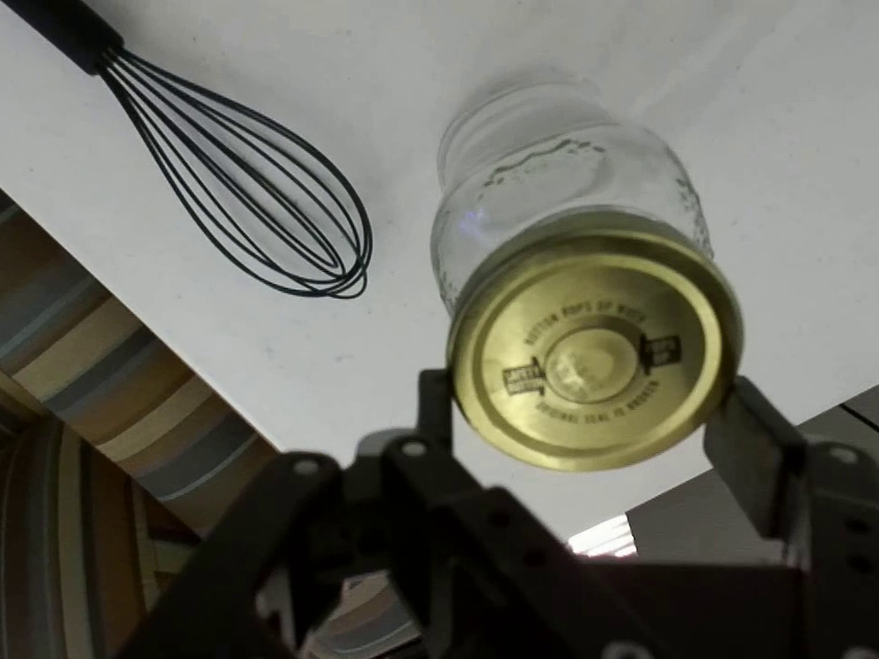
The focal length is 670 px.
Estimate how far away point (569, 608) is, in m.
0.08
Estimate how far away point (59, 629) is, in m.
0.49
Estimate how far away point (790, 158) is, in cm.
32.5
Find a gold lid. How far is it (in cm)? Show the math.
Pixel: (597, 330)
Edges: (454, 381), (734, 301)
Size in the image = sqrt((734 - 454)^2 + (381 - 301)^2) = 291 px
True size: about 6.4 cm
Distance = focal length * true size / size in the image = 670 * 6.4 / 291 = 14.7 cm
